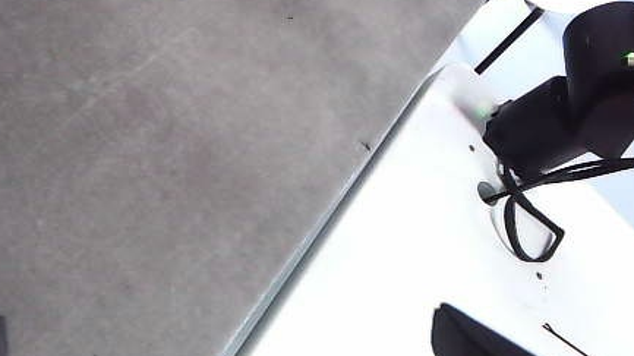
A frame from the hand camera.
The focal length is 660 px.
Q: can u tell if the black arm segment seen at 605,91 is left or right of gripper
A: I'm going with right.
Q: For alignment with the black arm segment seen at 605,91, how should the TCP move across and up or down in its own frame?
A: The gripper should go 9.4in to the right and 1.2in down.
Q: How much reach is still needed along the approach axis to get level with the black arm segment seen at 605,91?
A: Close to 12.0in.
